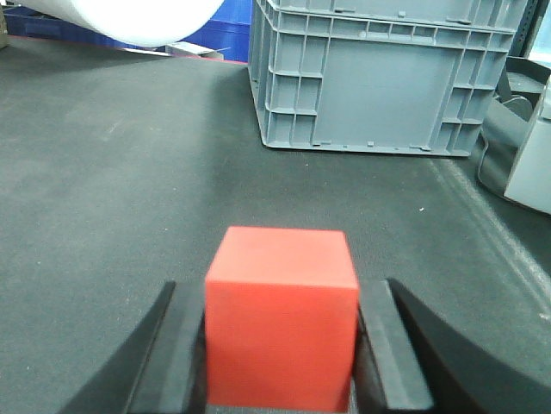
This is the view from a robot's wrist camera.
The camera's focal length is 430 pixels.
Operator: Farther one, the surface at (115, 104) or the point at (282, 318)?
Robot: the surface at (115, 104)
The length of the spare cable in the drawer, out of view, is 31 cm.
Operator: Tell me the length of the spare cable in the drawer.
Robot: 31 cm
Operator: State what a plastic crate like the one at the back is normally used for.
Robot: It is normally used for storing and carrying things.
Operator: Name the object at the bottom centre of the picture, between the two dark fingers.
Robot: A red block
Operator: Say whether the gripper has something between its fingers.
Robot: Yes, there is a block between the gripper's fingers.
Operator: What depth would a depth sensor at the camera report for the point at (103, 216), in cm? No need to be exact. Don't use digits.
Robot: fifty-three centimetres
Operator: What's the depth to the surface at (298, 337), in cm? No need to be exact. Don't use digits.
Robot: nine centimetres
